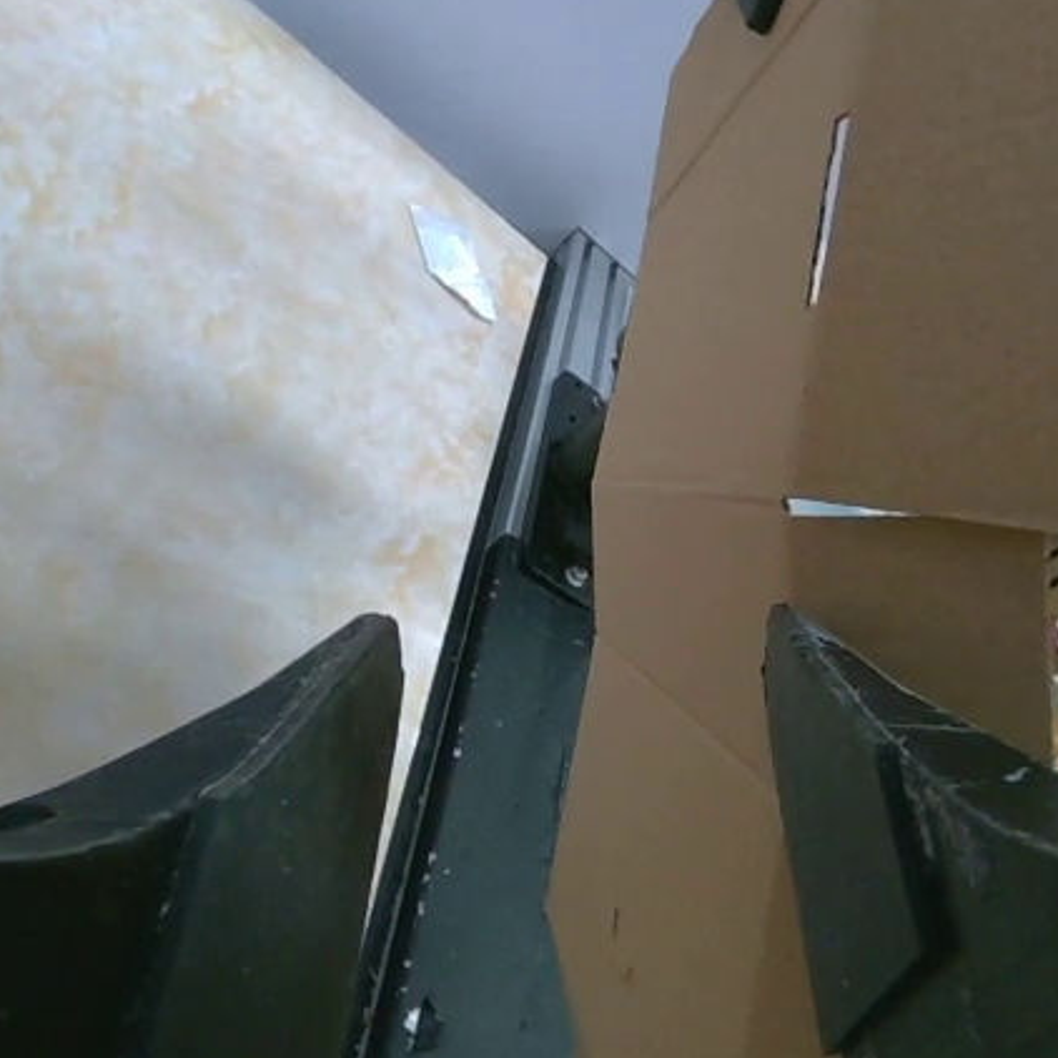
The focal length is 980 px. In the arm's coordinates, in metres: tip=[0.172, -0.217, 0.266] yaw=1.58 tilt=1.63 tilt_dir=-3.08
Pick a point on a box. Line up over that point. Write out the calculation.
Box: at (974, 261)
Spot straight below the gripper: (578, 633)
Offset right in the image: about 0.002 m
Offset up in the image: about 0.014 m
Image right, in the arm's axes = (cos(yaw), sin(yaw)) = (cos(1.58), sin(1.58)) = (-0.009, 1.000)
Image up, in the arm's axes = (-sin(yaw), cos(yaw)) = (-1.000, -0.009)
Move = offset right * image right + offset up * image up = 0.002 * (-0.009, 1.000) + 0.014 * (-1.000, -0.009) = (-0.014, 0.002) m
Goal = tip + move = (0.172, -0.217) + (-0.014, 0.002) = (0.158, -0.215) m
Length of the move = sqrt((-0.014)^2 + 0.002^2) = 0.014 m
Lined up already (within 0.02 m)? 0.014 < 0.02, so yes
